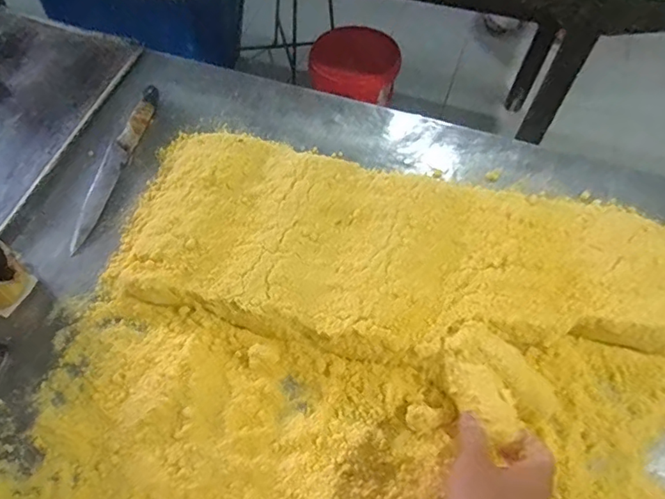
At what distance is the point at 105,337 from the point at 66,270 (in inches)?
4.95

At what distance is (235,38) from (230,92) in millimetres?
1406

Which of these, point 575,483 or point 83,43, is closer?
point 575,483

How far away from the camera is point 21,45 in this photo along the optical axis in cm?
87.4

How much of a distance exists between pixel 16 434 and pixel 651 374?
71.7 centimetres

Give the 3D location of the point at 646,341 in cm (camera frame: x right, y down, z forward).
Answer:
(33.0, 10.3, 60.8)

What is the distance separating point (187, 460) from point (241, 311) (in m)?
0.176

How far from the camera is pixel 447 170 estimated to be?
2.536 feet

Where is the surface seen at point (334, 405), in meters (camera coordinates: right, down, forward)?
(0.000, 0.177, 0.568)

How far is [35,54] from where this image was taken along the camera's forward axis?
86.6 centimetres

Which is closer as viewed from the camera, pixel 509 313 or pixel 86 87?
pixel 509 313

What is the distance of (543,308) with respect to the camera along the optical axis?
609 mm

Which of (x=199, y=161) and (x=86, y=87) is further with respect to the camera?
(x=86, y=87)

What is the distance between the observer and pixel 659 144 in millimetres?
2439

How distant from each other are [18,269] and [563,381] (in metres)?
0.657

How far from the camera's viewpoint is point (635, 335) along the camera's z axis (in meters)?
0.605

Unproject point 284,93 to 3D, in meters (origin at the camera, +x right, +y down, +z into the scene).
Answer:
(-0.083, -0.243, 0.829)

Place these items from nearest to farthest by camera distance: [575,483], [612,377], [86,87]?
[575,483] < [612,377] < [86,87]

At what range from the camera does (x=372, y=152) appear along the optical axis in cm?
77.7

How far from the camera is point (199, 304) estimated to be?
60.7 centimetres

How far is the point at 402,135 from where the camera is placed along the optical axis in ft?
2.598

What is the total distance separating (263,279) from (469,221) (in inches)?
10.24

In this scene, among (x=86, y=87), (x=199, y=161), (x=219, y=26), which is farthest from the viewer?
(x=219, y=26)
